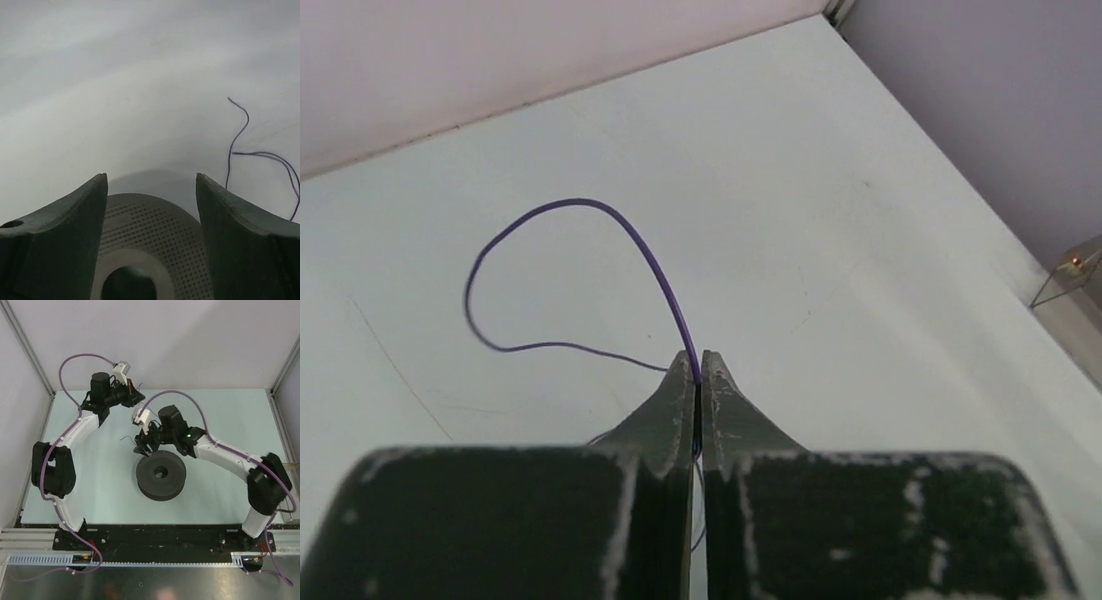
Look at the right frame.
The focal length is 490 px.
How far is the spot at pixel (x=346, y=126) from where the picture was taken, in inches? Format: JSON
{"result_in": 14}
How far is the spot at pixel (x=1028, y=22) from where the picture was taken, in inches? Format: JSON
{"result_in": 24}
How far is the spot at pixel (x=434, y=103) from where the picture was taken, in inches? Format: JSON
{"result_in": 15}
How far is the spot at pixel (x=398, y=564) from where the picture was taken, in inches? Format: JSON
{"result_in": 1}
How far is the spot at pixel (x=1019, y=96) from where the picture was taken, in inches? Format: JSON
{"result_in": 25}
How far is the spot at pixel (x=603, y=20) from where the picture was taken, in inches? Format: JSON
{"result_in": 17}
